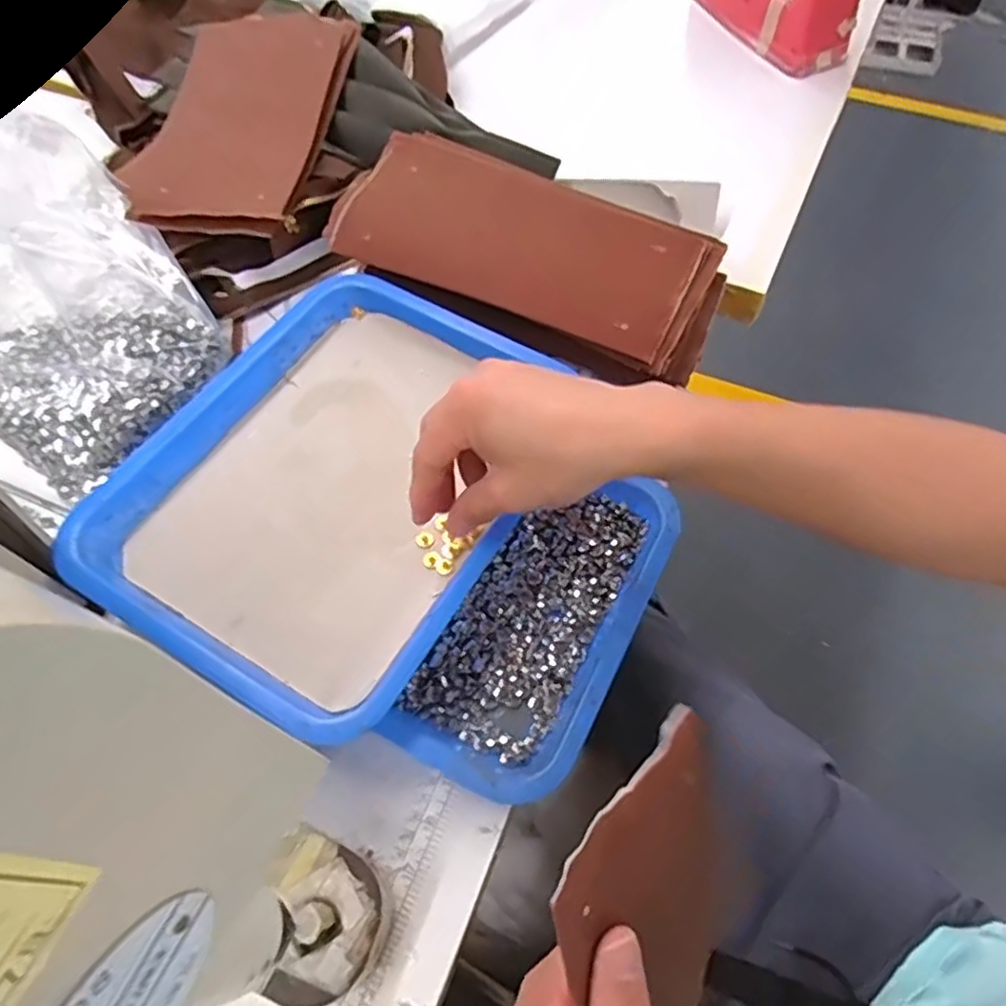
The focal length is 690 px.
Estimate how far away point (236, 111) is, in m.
0.560
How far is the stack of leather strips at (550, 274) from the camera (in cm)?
51.7
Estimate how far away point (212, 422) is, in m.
0.424
